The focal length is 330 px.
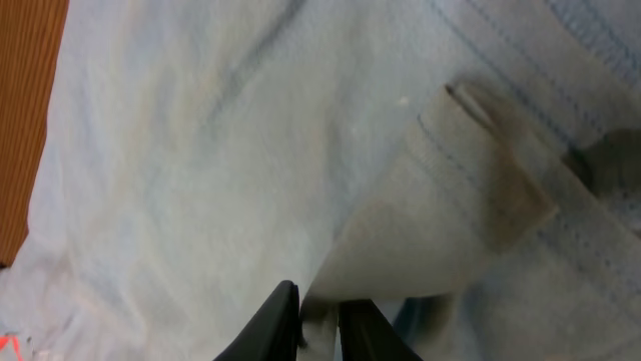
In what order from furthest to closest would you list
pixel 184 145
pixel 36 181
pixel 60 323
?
pixel 60 323
pixel 36 181
pixel 184 145

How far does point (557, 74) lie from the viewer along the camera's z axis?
3.08 inches

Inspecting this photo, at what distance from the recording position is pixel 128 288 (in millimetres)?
178

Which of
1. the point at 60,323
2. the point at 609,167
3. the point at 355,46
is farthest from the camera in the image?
the point at 60,323

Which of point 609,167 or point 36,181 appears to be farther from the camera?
point 36,181

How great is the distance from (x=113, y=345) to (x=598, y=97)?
26.8cm

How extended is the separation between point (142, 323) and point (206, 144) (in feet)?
0.393

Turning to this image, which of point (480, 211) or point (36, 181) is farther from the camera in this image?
point (36, 181)

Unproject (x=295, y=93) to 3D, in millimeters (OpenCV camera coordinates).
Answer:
(-7, -30, 113)

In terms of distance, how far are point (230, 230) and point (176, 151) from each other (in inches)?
1.67

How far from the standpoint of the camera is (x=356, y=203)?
0.108m

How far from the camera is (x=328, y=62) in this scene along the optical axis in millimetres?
105

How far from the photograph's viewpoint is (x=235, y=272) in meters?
0.142

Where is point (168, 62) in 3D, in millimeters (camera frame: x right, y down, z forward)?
(-63, -49, 136)

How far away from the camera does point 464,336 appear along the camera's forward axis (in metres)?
0.094

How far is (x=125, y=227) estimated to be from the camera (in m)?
0.165

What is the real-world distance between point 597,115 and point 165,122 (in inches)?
5.89

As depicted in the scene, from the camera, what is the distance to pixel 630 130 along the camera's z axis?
7.5 centimetres

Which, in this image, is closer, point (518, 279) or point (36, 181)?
point (518, 279)

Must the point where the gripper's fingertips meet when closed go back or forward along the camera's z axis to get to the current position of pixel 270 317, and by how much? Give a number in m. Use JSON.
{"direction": "back", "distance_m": 0.025}

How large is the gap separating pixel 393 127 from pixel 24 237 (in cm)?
27.7

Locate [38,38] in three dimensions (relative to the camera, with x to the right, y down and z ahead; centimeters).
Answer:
(-14.7, -7.4, 17.0)

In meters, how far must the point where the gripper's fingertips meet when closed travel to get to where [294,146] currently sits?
0.052

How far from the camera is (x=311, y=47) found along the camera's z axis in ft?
0.349

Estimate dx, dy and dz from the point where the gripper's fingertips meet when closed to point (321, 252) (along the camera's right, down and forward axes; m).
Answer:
(0.002, -0.008, 0.027)

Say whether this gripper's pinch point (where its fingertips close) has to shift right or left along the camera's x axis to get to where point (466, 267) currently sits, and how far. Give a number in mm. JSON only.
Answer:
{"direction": "right", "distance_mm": 41}

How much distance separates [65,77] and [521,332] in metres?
0.228
